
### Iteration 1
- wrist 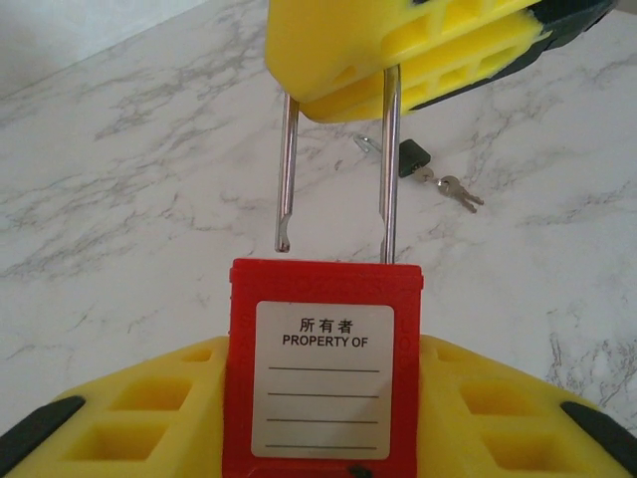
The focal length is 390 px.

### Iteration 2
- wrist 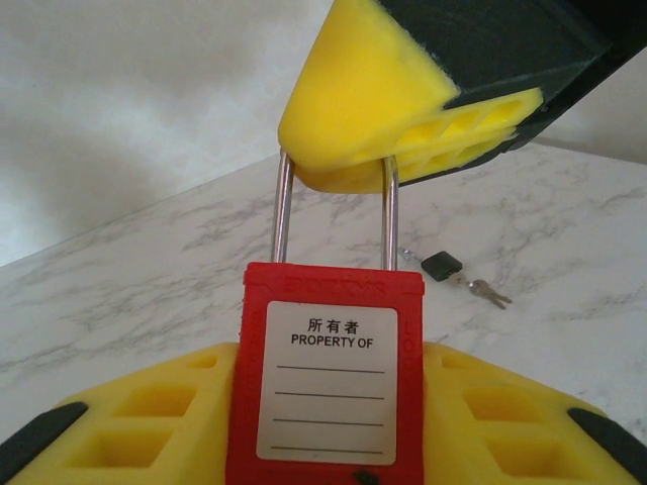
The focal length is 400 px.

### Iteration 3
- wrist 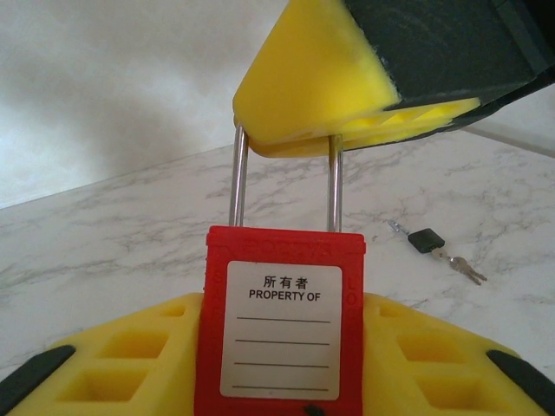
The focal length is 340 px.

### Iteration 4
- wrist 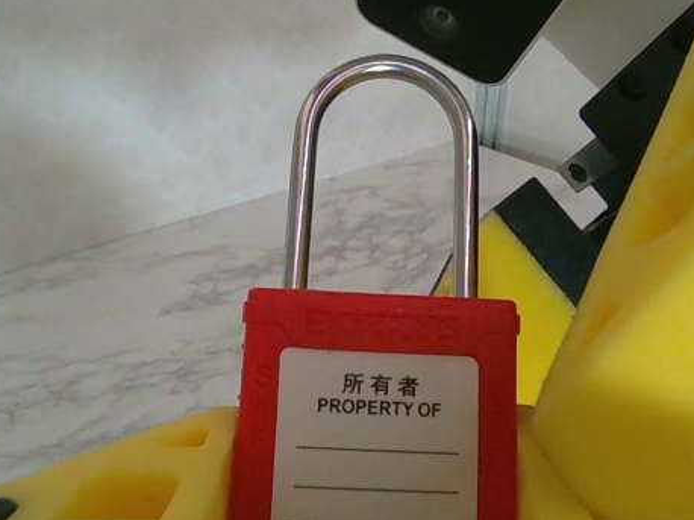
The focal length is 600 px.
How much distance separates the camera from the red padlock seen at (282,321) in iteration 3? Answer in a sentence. It's about 78 mm away.
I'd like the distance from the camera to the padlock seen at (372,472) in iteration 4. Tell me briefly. Somewhere near 76 mm.

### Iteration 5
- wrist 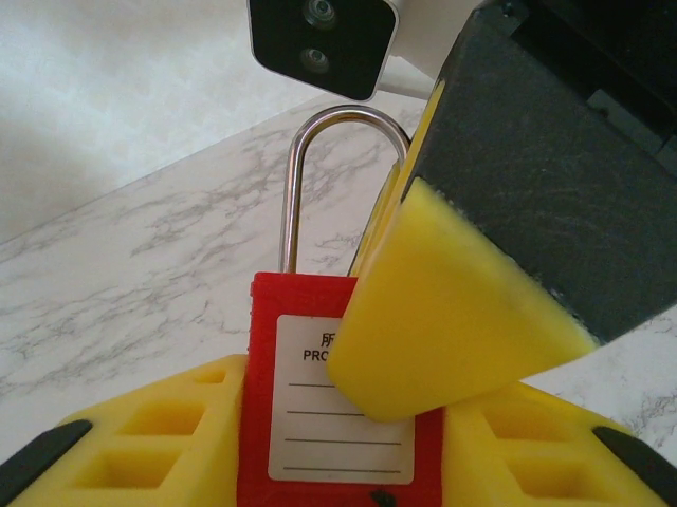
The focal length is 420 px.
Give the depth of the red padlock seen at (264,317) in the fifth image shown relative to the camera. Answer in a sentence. The depth is 79 mm.
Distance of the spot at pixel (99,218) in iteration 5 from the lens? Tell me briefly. Roughly 544 mm.
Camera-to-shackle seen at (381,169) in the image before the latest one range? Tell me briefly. Roughly 823 mm from the viewpoint.
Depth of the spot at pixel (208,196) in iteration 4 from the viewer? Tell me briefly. About 705 mm from the camera.
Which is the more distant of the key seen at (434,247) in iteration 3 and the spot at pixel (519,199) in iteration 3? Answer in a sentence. The spot at pixel (519,199) in iteration 3 is the more distant one.
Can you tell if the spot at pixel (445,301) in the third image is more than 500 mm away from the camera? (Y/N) N.
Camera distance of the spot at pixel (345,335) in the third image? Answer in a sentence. The depth is 78 mm.
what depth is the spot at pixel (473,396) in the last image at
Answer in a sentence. I'd say 72 mm.
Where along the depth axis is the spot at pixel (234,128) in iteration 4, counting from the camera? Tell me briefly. Roughly 687 mm.
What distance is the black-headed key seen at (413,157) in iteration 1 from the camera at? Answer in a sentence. I'd say 336 mm.
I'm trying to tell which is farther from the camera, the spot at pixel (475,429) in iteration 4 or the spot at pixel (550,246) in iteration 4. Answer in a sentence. The spot at pixel (550,246) in iteration 4, it's more distant.
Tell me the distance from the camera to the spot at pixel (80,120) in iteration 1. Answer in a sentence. It's about 429 mm away.
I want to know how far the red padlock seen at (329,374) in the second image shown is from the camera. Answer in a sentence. The red padlock seen at (329,374) in the second image shown sits about 77 mm away.
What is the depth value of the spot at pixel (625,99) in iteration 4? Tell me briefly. Looks like 136 mm.
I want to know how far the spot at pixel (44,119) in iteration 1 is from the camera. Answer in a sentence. That's 437 mm.
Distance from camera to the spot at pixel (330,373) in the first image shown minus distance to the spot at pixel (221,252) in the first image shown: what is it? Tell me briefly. About -233 mm.
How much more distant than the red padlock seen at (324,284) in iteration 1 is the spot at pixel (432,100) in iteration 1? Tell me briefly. Roughly 37 mm farther from the camera.
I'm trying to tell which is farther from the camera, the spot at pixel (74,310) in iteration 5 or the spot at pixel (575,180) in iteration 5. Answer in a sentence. The spot at pixel (74,310) in iteration 5 is the more distant one.
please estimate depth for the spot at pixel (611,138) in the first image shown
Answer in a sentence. The depth is 347 mm.
